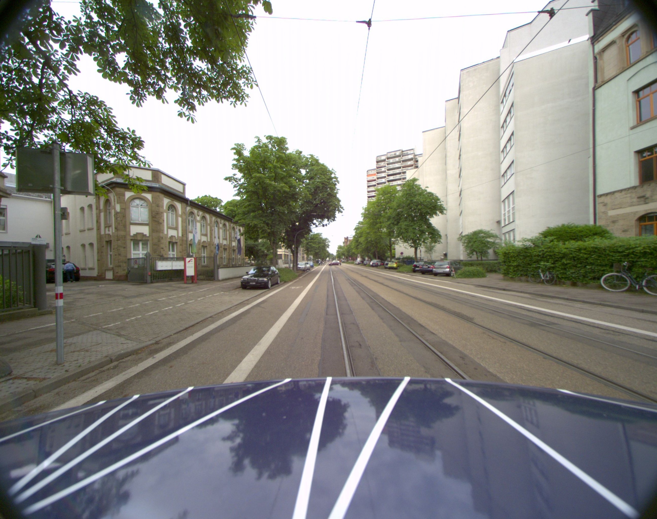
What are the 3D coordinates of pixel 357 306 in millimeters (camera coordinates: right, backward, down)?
(1007, -8324, 1589)

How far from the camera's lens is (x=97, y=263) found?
2045 cm

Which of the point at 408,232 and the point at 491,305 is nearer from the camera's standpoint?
the point at 491,305

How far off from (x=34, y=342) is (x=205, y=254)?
79.7 ft

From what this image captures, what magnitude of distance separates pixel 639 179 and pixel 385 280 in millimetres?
15323

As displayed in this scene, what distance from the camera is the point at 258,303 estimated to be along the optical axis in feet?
32.4

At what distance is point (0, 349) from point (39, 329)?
5.41 feet

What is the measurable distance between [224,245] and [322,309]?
28.7 metres

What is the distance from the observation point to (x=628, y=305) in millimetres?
7428

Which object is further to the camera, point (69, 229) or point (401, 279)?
point (69, 229)

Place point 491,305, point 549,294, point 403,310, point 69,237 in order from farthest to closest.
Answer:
point 69,237 → point 549,294 → point 491,305 → point 403,310

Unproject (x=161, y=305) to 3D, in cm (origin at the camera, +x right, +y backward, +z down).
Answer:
(-669, -917, 173)

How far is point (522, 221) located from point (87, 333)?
29.1 m

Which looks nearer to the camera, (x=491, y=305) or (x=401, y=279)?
(x=491, y=305)

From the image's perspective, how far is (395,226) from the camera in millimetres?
32291

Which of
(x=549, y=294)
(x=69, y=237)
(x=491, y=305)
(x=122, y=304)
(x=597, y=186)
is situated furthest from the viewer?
(x=69, y=237)

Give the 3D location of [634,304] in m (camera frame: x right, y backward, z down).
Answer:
(9.91, -7.49, 1.38)

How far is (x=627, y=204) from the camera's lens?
13396 mm

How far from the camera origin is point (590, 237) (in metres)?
11.7

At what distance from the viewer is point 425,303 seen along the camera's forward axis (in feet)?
28.0

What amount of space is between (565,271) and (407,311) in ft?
32.6

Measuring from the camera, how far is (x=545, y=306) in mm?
7856

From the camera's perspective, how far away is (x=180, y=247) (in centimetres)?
2277
